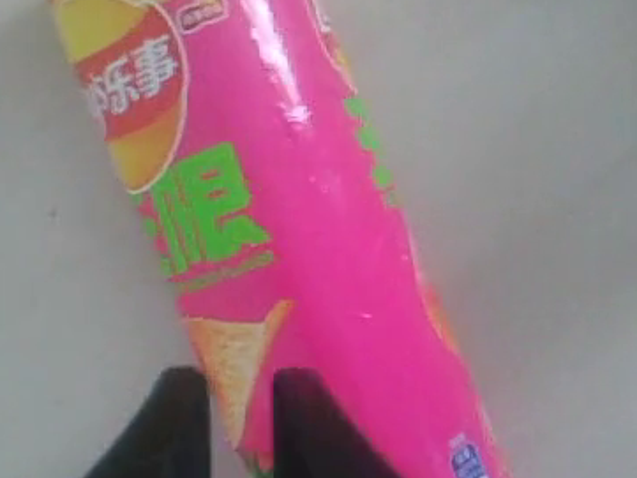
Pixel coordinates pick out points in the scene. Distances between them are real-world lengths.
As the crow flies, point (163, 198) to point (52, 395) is 106 millimetres.
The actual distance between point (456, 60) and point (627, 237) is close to 77 millimetres.
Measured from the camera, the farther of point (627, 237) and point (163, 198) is point (627, 237).
